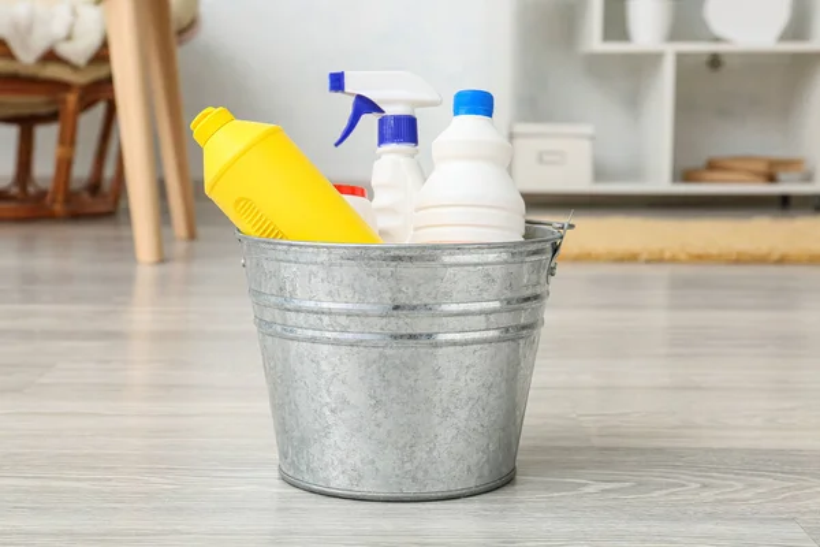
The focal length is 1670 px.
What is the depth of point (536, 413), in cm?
175.4
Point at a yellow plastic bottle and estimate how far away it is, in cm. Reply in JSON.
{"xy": [272, 183], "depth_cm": 142.3}
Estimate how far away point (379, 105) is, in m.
1.571
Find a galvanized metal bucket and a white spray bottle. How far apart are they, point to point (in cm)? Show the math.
Galvanized metal bucket: at (401, 360), depth ≈ 142.7 cm
White spray bottle: at (391, 141), depth ≈ 154.5 cm
Offset across the image ≈ 19.6 cm
Depth offset = 154.5 − 142.7 = 11.8 cm
Total distance = √(offset across the image² + depth offset²) = √(19.6² + 11.8²) = 22.9 cm
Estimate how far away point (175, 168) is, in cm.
364.4
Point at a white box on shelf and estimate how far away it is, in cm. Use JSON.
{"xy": [551, 156], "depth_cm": 468.4}
